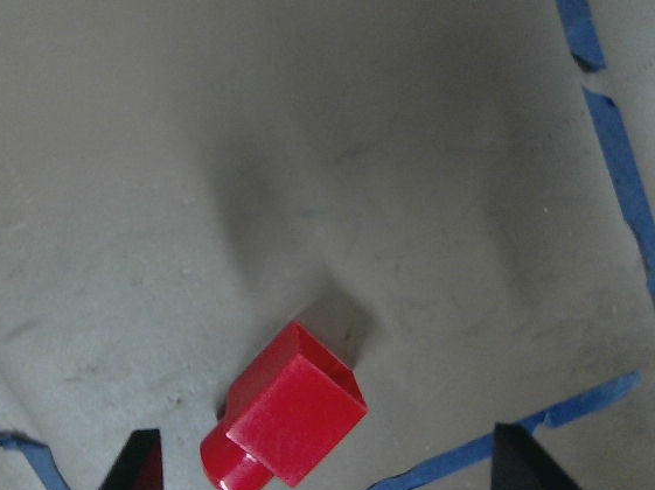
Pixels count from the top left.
axial distance tip to the red block near (x=295, y=403) (cm) = 1.2
the red block near (x=295, y=403) in-plane fingertip correction (cm; use signs: + is right and down) = [-0.8, -0.6]
